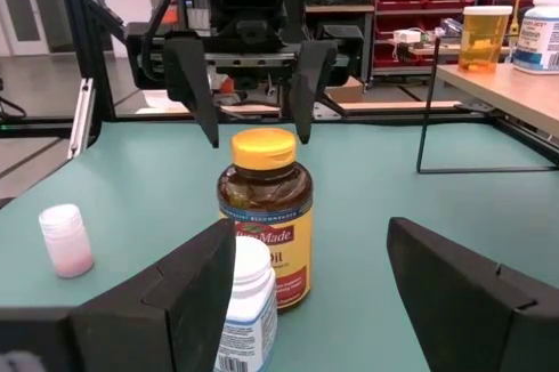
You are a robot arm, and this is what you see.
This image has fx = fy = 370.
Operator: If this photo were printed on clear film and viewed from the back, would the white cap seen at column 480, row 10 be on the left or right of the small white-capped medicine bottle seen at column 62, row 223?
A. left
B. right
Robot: A
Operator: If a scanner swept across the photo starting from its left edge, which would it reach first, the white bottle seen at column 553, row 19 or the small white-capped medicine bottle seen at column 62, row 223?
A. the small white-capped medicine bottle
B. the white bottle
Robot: A
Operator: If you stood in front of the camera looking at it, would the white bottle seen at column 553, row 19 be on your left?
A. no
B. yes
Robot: B
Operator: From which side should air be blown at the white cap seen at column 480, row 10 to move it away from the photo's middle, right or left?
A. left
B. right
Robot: A
